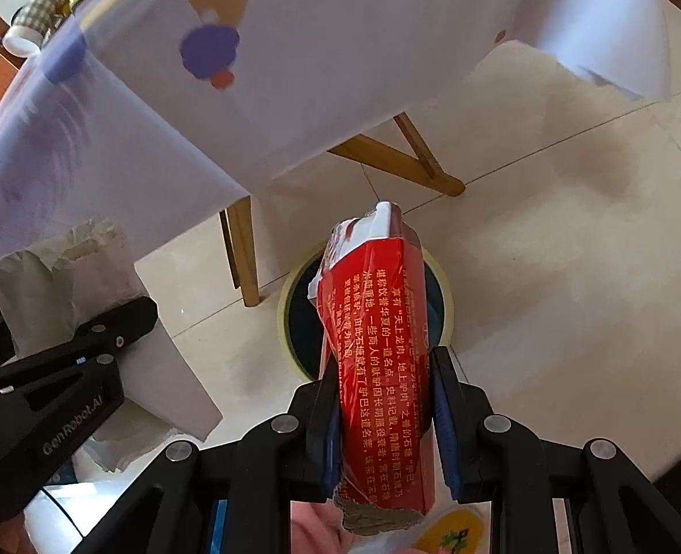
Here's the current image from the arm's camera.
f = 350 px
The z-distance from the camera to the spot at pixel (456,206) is 765 millimetres.
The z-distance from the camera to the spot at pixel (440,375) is 98 millimetres.
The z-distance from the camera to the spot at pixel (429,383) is 103 millimetres.
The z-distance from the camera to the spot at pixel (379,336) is 101 millimetres.
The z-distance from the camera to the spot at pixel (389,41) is 180 millimetres.
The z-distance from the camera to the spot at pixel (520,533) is 42 millimetres.
